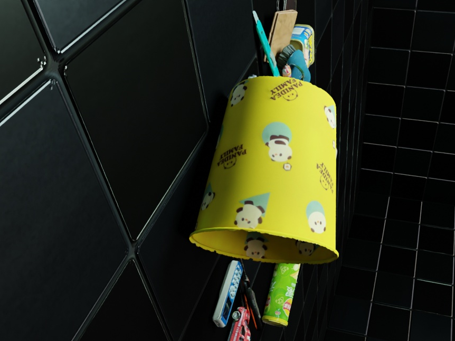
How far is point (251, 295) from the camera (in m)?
1.012
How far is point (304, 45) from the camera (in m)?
1.103
